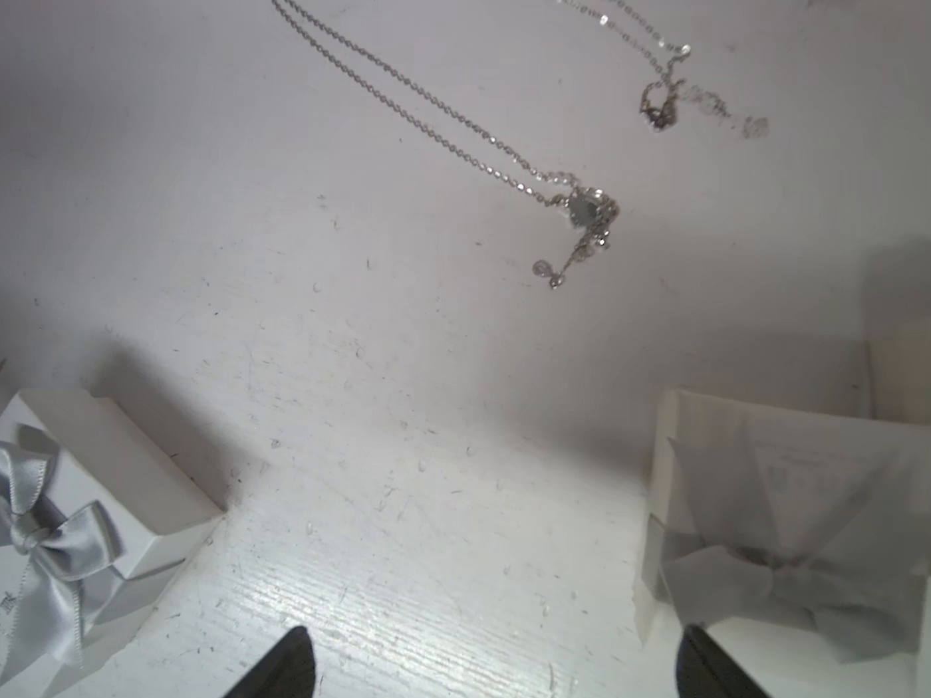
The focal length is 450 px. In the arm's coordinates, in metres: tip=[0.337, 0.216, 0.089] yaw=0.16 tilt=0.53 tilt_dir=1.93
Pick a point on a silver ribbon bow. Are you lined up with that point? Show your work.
Silver ribbon bow: pixel (0, 513)
Where the gripper would land: (522, 548)
Gap right in the image ≈ -0.178 m
Gap up in the image ≈ 0.014 m
Image right, in the arm's axes = (cos(yaw), sin(yaw)) = (cos(0.16), sin(0.16)) = (0.987, 0.159)
Image up, in the arm's axes = (-sin(yaw), cos(yaw)) = (-0.159, 0.987)
Move = gap right * image right + gap up * image up = -0.178 * (0.987, 0.159) + 0.014 * (-0.159, 0.987) = (-0.178, -0.014) m
New position = tip + move = (0.337, 0.216) + (-0.178, -0.014) = (0.159, 0.202) m
Length of the move = sqrt((-0.178)^2 + (-0.014)^2) = 0.179 m
Lined up (within 0.02 m)? 0.179 >= 0.02, so no
